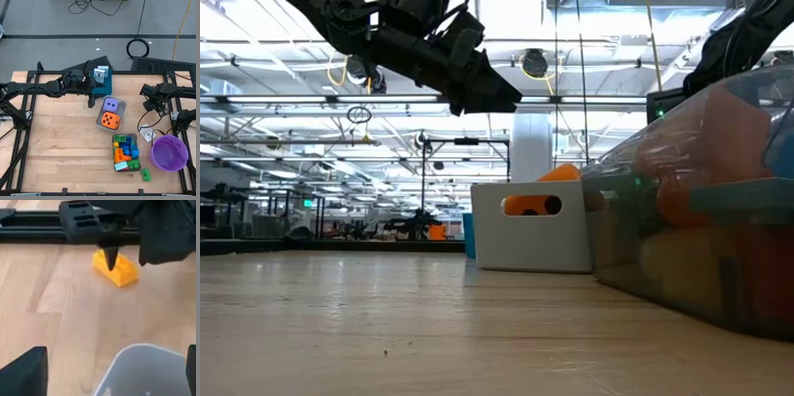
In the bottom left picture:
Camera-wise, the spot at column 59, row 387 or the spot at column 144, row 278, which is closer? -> The spot at column 59, row 387 is nearer.
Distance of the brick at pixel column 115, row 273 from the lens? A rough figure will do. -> It's about 19 in away.
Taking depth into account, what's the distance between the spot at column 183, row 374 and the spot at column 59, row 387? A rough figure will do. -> Around 5 in, point to point.
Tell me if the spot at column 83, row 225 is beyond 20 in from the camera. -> No.
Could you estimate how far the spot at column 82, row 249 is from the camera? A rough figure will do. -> About 21 in from the camera.
